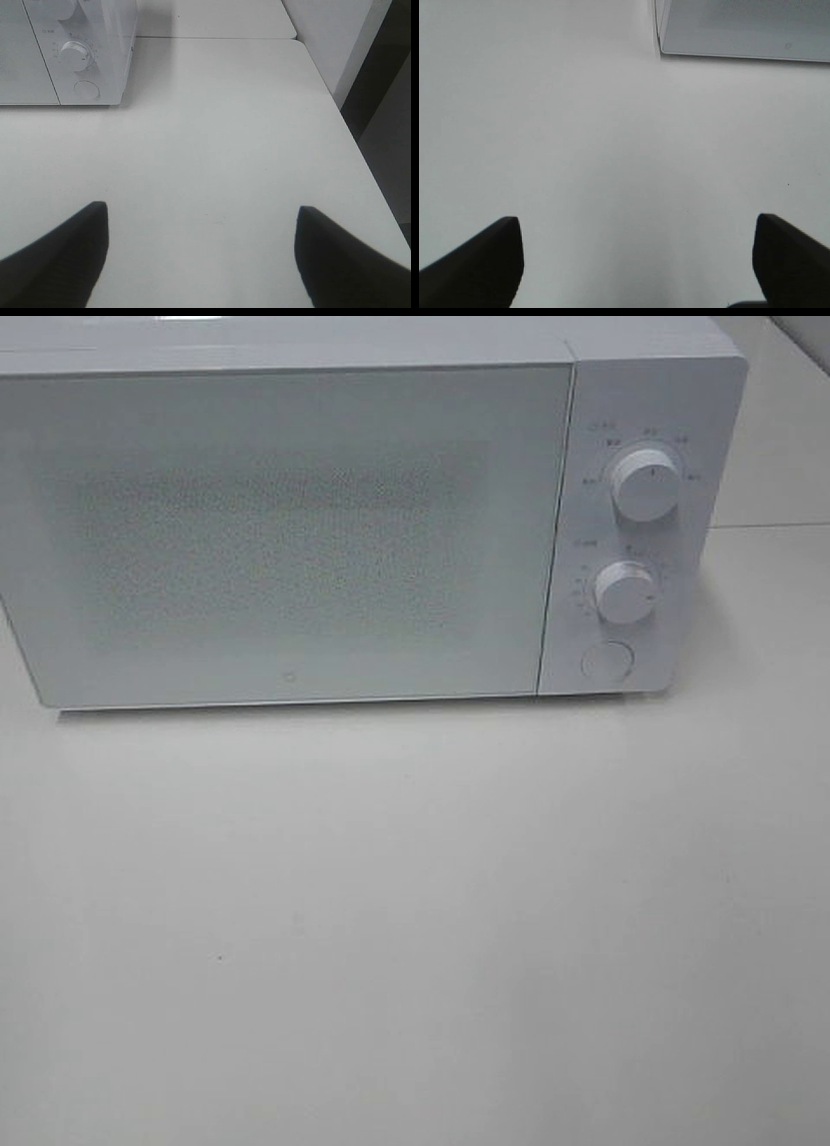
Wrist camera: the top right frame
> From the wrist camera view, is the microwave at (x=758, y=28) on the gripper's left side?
Nope.
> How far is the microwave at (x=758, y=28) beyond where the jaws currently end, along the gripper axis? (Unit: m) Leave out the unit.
0.339
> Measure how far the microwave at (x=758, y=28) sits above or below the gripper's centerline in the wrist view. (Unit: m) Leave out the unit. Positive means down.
-0.064
